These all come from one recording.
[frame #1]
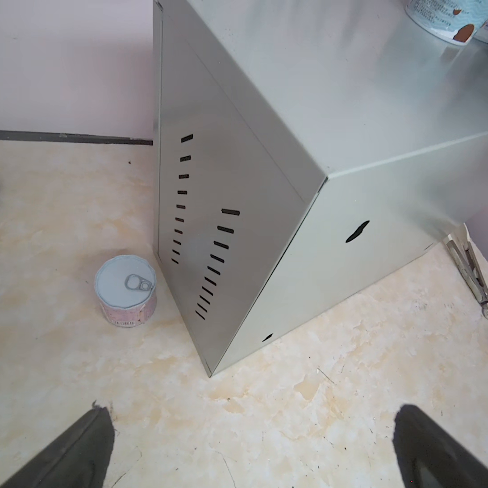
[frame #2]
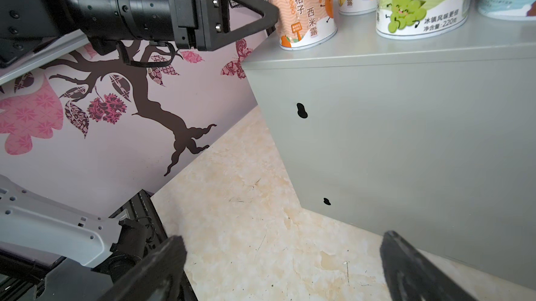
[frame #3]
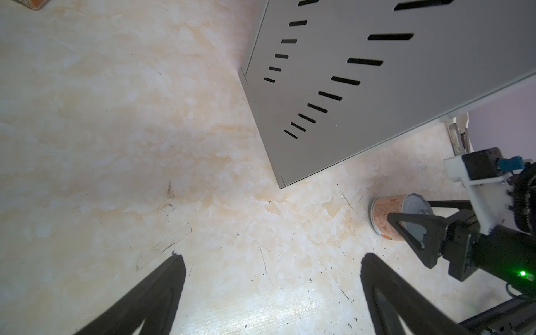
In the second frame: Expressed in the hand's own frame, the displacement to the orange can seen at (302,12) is 0.024 m right, 0.092 m up and 0.175 m forward.
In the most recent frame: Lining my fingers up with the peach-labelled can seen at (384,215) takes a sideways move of 0.200 m right.
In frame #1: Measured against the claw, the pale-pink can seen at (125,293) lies left.
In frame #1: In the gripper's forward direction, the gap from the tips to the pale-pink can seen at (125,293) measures 0.260 m.
